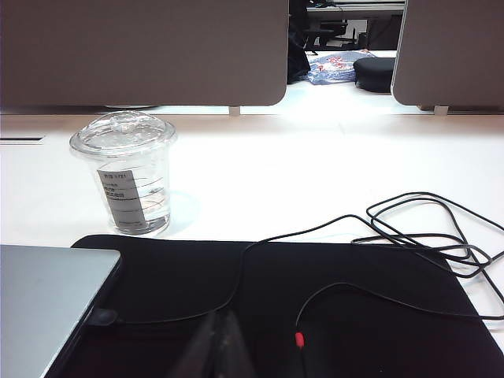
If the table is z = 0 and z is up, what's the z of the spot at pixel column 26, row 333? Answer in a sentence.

Measured up from the table, the spot at pixel column 26, row 333 is at 2.4 cm.

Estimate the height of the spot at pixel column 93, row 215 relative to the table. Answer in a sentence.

Measured up from the table, the spot at pixel column 93, row 215 is at 0.0 cm.

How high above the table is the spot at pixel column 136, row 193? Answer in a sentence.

Measured up from the table, the spot at pixel column 136, row 193 is at 5.8 cm.

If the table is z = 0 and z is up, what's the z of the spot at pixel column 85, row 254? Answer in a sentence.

Measured up from the table, the spot at pixel column 85, row 254 is at 2.6 cm.

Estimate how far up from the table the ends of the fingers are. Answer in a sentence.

To bring its tips level with the table, the hand must descend 14.8 cm.

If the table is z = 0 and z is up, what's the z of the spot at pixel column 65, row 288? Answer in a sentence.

Relative to the table, the height of the spot at pixel column 65, row 288 is 2.5 cm.

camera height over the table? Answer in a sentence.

The lens's height over the table is 22.7 cm.

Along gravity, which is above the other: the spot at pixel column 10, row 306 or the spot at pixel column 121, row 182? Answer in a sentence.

Of the spot at pixel column 10, row 306 and the spot at pixel column 121, row 182, the spot at pixel column 121, row 182 is higher.

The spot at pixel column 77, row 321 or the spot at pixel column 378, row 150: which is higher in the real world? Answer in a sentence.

The one that's higher is the spot at pixel column 77, row 321.

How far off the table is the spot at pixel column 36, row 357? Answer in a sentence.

Relative to the table, the height of the spot at pixel column 36, row 357 is 2.3 cm.

